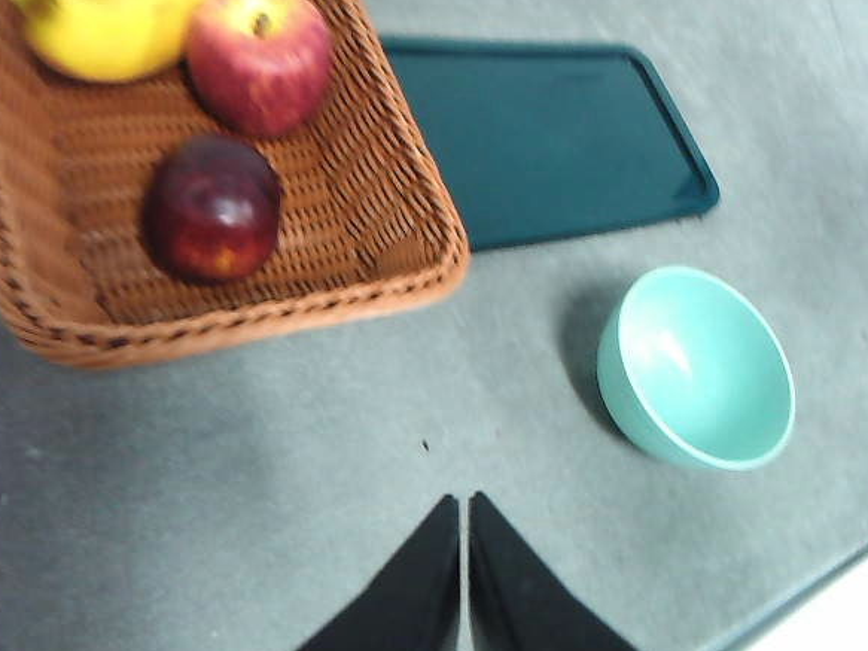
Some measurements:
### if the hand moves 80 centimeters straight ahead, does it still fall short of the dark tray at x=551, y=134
No

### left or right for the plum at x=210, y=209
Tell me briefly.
Left, judging by the image.

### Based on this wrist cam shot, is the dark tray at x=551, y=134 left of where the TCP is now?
No

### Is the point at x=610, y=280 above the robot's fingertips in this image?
Yes.

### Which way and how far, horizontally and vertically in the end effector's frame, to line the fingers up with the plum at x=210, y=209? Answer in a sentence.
The in-plane displacement from the gripper axis to the plum at x=210, y=209 amounts to 10.6 centimeters left and 2.8 centimeters up.

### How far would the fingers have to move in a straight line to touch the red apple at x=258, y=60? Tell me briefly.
roughly 27.1 centimeters

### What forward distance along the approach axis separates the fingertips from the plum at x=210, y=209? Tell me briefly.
Around 17.9 centimeters forward.

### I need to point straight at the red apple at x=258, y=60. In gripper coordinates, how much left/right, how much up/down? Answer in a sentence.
Move 9.7 centimeters left and 8.7 centimeters up.

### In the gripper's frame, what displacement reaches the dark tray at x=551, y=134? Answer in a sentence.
Move 6.0 centimeters right, 4.7 centimeters up and 40.0 centimeters forward.

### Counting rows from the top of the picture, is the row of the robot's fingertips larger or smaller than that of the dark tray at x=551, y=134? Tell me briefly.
The row number is larger for the robot's fingertips.

